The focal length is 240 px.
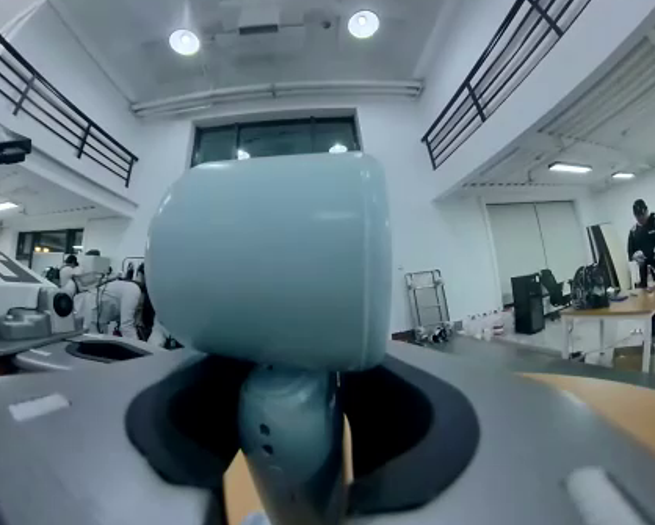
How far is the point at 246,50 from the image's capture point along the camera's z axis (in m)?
2.455

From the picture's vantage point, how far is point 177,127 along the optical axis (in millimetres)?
3110

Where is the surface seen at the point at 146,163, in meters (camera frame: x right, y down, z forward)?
(-2.973, -1.533, 3.029)

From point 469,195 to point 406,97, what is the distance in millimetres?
1986

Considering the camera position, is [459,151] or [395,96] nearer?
[459,151]

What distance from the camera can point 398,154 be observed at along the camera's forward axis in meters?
3.360

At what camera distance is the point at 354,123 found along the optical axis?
3.555 meters

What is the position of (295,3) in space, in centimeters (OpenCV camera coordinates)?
(-36.1, -326.7, 193.4)

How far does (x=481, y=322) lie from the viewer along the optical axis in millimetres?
2983

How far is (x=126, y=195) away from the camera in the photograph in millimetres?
2728

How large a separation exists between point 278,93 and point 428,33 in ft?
8.111

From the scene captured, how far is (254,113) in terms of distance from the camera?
3.238 metres

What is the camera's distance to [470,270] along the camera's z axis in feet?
10.650

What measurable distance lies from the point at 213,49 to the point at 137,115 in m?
1.862

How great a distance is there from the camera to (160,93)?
278.9 cm

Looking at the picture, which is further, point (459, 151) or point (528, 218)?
point (528, 218)

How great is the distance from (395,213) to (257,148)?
244.0cm

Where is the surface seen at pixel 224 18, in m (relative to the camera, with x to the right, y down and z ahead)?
(-1.315, -3.135, 1.920)

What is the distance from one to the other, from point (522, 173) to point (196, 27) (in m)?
5.223

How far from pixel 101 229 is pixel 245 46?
3674mm
